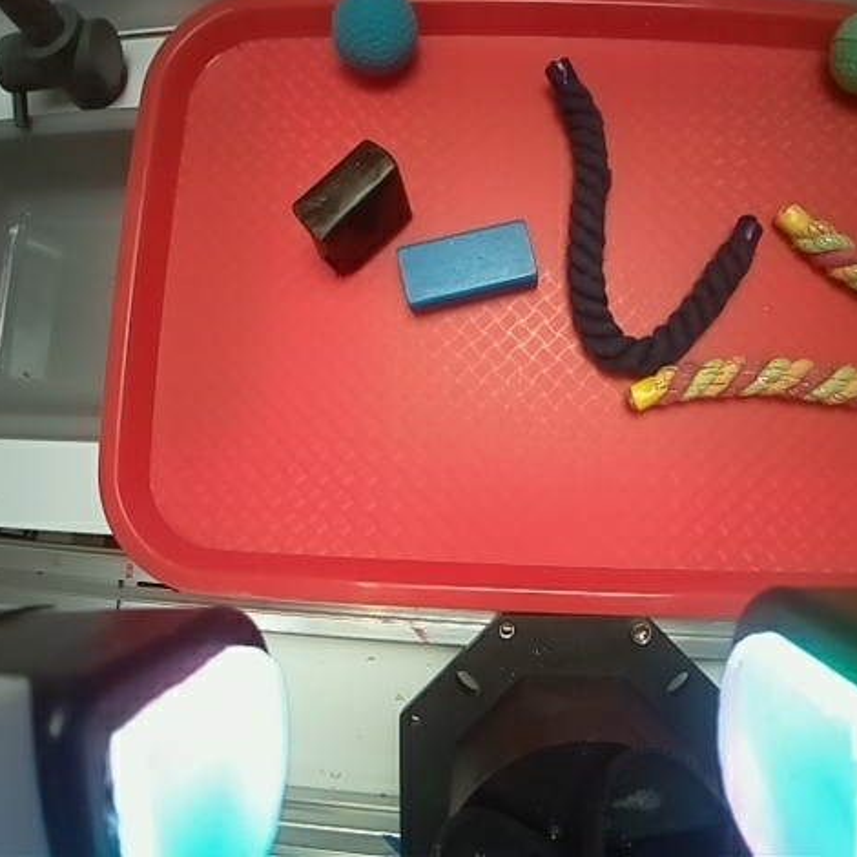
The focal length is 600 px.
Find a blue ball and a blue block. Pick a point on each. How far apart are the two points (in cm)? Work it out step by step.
Blue ball: pixel (372, 26), depth ≈ 28.0 cm
Blue block: pixel (469, 263), depth ≈ 28.4 cm
Offset across the image ≈ 12.5 cm
Depth offset = 28.4 - 28.0 = 0.4 cm
Straight-line distance = sqrt(offset across the image^2 + depth offset^2) = sqrt(12.5^2 + 0.4^2) = 12.5 cm
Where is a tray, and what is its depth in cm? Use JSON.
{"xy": [480, 476], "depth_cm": 28.7}
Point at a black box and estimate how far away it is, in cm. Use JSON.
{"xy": [352, 205], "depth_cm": 26.0}
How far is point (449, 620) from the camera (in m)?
0.286
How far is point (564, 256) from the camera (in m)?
0.294
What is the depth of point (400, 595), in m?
0.272
